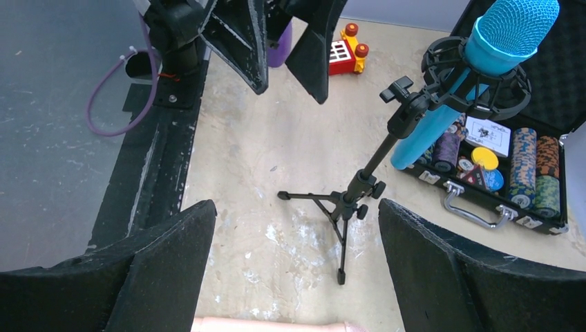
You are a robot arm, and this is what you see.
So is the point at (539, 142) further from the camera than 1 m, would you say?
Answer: nope
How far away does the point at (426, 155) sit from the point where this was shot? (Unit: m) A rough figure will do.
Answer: around 0.52 m
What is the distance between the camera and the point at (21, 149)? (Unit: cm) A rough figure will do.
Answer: around 46 cm
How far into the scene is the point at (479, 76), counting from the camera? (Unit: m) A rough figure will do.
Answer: around 0.24 m
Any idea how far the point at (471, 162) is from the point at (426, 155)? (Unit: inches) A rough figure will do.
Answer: around 4 in
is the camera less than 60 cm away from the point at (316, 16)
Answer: yep
